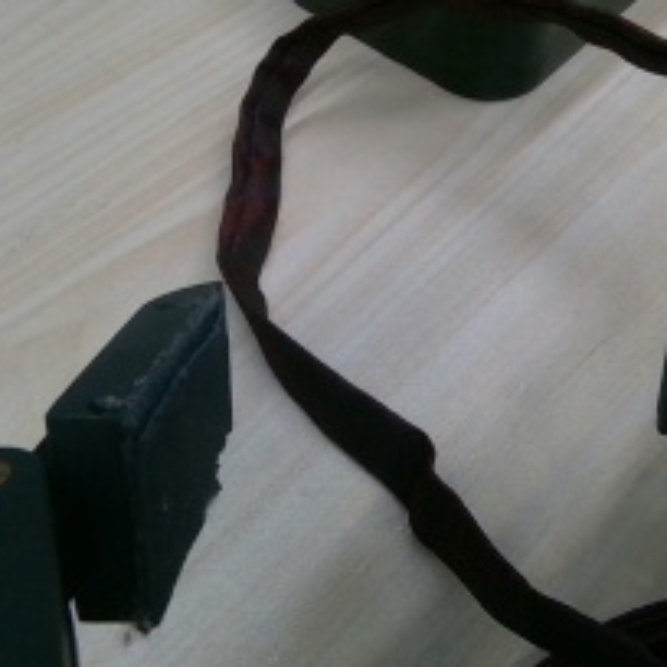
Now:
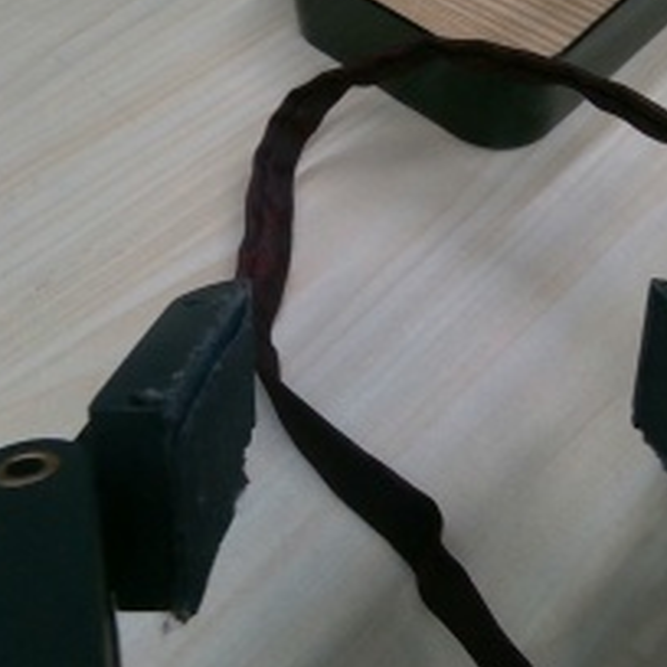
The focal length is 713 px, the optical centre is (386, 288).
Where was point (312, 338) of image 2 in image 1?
[301, 283]
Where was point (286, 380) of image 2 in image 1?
[276, 323]
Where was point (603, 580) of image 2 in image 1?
[603, 514]
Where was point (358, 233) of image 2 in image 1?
[347, 183]
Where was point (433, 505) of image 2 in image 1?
[426, 438]
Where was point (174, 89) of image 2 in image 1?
[162, 50]
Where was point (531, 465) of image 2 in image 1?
[527, 403]
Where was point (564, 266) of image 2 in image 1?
[557, 210]
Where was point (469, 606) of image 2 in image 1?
[464, 541]
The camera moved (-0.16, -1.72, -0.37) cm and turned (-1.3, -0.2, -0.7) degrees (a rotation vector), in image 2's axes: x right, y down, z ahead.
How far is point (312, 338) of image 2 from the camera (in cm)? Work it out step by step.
Same point in image 1: (301, 283)
Lens distortion: small
Corrected for the turn = (301, 283) rotated by (1.3, 0.2, 0.7) degrees = (304, 266)
Disparity in y = 266 - 338 = -72 px
Pixels from centre = 266 - 288 = -22 px
Depth = (focal length * move down - pixels from centre * move ahead) / disparity = (713 * (-1.72) - (-22) * (-0.37)) / (-72) = (-1226.36 - 8.14) / (-72) = -1234.5 / (-72) = 17.1 cm
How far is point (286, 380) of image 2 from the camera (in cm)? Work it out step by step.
Same point in image 1: (276, 323)
Lens distortion: small
Corrected for the turn = (276, 323) rotated by (1.3, 0.2, 0.7) degrees = (278, 305)
Disparity in y = 305 - 380 = -75 px
Pixels from centre = 305 - 288 = 17 px
Depth = (focal length * move down - pixels from centre * move ahead) / disparity = (713 * (-1.72) - 17 * (-0.37)) / (-75) = (-1226.36 - (-6.29)) / (-75) = -1220.07 / (-75) = 16.3 cm
